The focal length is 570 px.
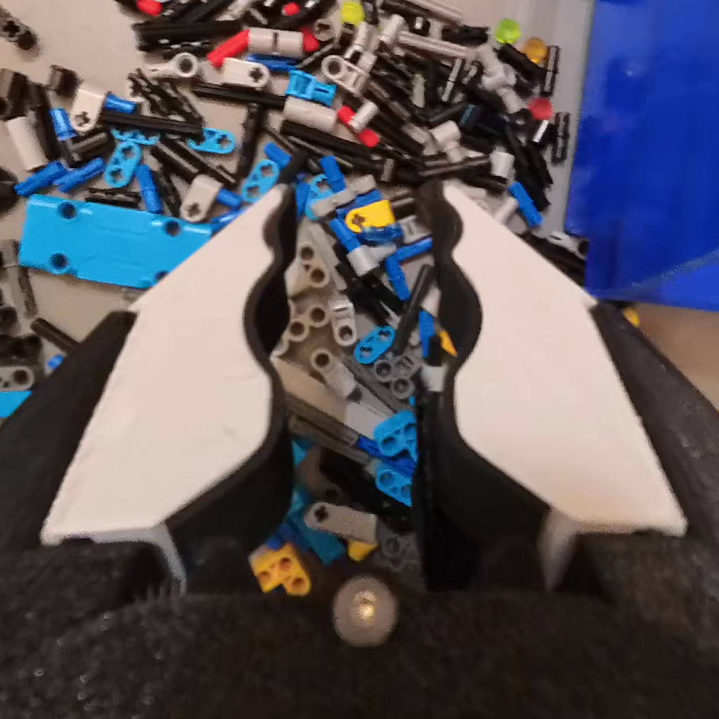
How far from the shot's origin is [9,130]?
0.166 m

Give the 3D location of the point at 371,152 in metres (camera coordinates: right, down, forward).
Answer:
(0.005, -0.071, 0.176)

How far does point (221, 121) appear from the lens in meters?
0.175

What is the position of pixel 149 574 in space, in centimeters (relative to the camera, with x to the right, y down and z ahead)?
(-2.2, 2.1, 6.9)

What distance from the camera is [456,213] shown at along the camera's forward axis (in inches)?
4.48

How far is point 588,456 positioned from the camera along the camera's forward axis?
7.3 centimetres

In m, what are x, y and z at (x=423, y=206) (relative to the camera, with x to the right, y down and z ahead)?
(0.021, -0.052, 0.176)

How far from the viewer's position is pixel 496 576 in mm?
63

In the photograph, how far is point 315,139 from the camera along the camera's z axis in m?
0.173

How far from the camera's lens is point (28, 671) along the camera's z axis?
0.180 feet

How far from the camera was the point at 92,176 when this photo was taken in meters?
0.174

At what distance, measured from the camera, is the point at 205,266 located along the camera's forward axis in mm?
102
